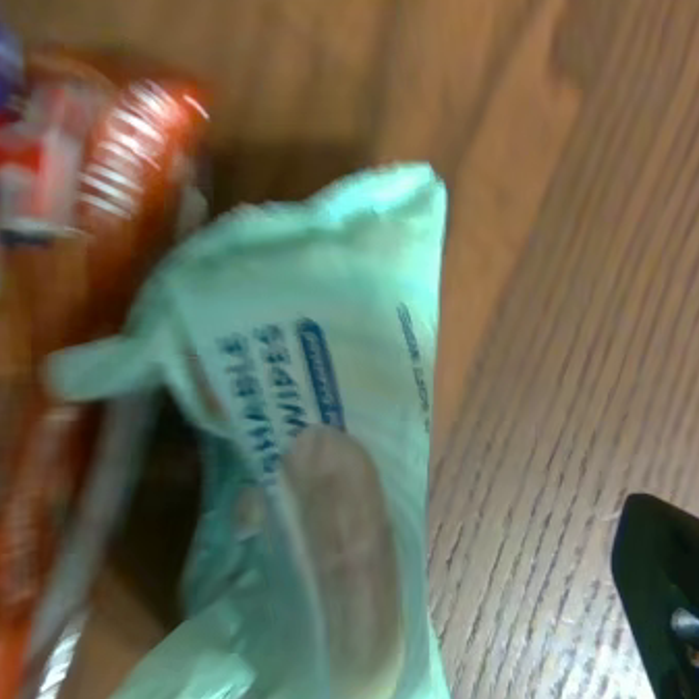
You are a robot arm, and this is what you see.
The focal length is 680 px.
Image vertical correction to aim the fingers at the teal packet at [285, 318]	Up.
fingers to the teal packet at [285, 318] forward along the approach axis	1 in.
